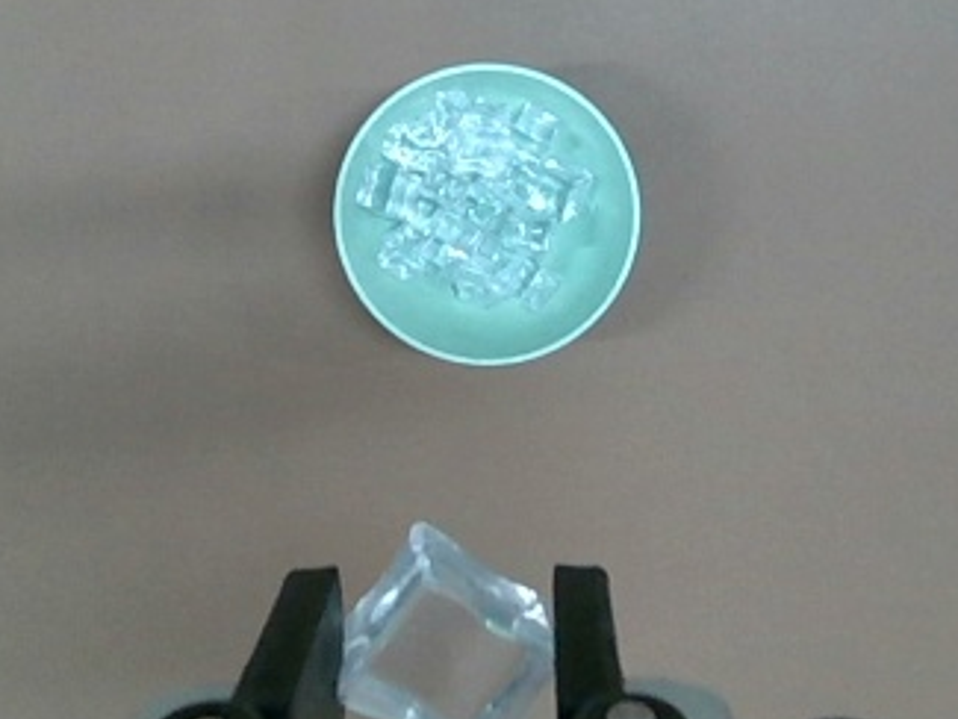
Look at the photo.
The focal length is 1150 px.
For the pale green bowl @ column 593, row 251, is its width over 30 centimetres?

Nope.

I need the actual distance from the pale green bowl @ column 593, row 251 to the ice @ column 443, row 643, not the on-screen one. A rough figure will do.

36 centimetres.

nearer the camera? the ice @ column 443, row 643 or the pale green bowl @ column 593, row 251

The ice.

